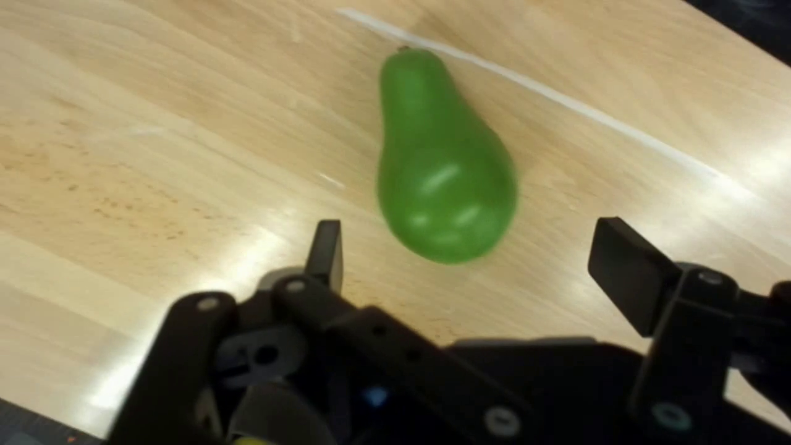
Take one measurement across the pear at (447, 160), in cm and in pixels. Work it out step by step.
Physical size ≈ 8.4 cm
Edges: (444, 263), (450, 73)
Apparent size = √((450 − 444)² + (263 − 73)²) = 190 px
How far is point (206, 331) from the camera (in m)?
0.10
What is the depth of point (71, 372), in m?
0.34
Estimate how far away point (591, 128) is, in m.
0.22
